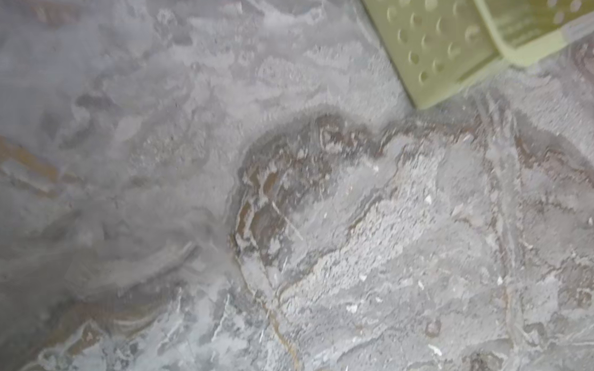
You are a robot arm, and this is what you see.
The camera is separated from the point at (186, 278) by 19cm.
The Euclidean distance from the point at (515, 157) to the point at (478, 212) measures 7cm.
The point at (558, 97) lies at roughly 33cm from the camera.
